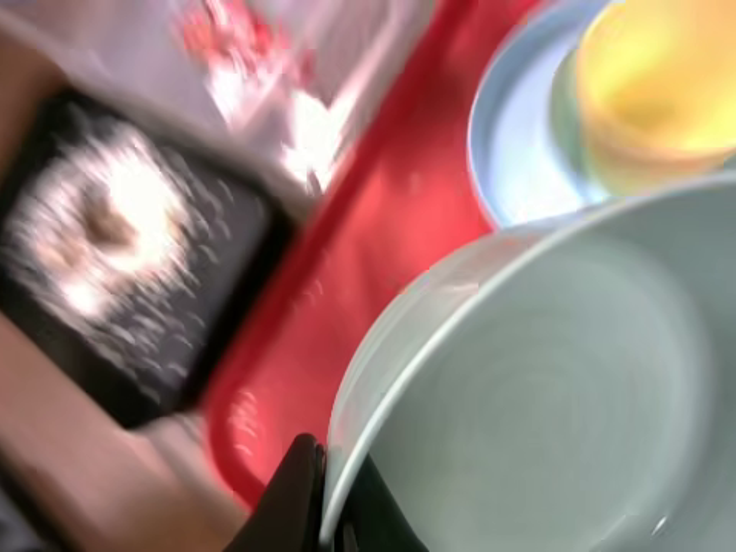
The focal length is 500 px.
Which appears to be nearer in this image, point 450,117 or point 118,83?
point 450,117

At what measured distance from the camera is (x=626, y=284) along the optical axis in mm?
125

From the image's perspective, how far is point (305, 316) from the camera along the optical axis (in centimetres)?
32.1

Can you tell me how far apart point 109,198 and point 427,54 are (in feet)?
0.884

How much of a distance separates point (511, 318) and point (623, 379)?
3.3 cm

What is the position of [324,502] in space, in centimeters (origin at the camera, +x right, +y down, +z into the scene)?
(-0.6, 3.2, 6.9)

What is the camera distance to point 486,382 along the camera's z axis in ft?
0.419

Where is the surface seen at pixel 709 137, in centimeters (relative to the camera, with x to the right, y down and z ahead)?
(12.4, -5.1, 19.2)

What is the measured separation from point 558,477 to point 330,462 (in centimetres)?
7.8

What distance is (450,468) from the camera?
0.428 feet

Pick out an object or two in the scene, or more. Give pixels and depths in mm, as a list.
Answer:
- red tray [348, 262]: 319 mm
- light blue plate [515, 138]: 298 mm
- mint green bowl [563, 368]: 128 mm

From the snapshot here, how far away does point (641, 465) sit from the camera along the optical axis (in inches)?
5.30

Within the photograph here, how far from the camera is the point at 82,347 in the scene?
0.371 meters

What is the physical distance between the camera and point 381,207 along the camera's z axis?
320 millimetres

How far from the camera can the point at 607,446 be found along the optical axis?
0.435 ft

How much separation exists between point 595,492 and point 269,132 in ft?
0.982

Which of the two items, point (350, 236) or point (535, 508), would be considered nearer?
point (535, 508)

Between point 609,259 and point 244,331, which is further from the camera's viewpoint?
point 244,331
